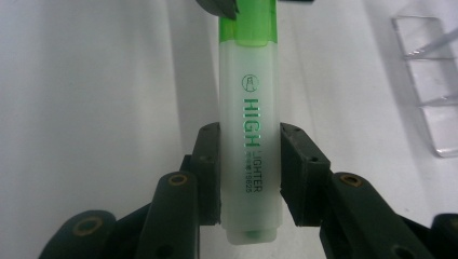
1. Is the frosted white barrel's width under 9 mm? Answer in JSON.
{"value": false}
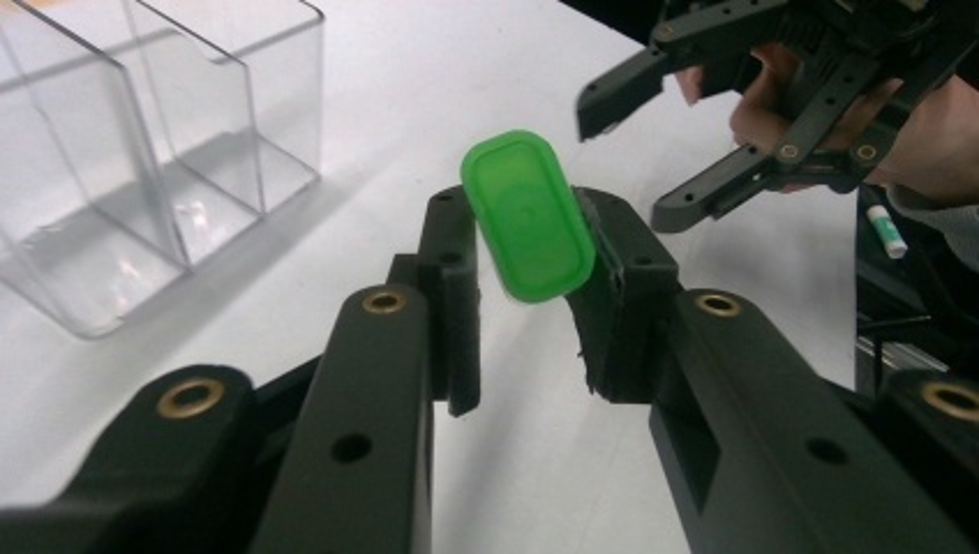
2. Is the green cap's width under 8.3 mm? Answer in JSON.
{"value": false}
